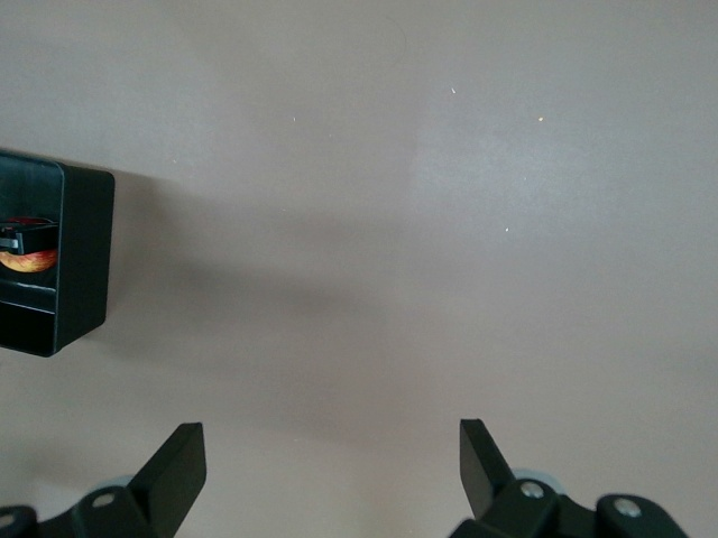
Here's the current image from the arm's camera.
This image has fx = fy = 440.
depth of the tray located at <84, 257>
Round it. Spell it out.
Answer: twenty-two inches
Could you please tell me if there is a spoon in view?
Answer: No, there isn't.
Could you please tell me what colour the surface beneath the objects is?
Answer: The surface is a plain light grey.
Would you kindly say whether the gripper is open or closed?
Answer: It is open.
Work out how far the apple located at <28, 261> is from the camera's viewpoint. Round it. Spell it out.
Answer: twenty-two inches
